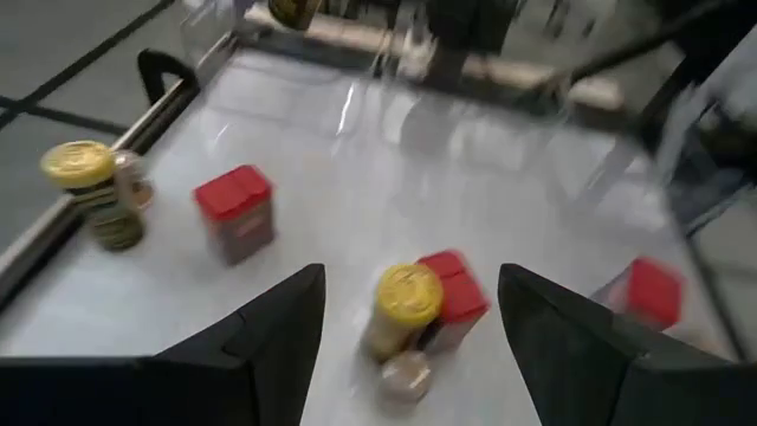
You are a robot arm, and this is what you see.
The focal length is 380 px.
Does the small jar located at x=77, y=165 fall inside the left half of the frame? Yes
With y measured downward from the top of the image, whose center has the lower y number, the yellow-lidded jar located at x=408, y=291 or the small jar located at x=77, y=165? The small jar
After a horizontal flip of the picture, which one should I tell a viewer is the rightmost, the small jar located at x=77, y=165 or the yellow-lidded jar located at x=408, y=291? The small jar
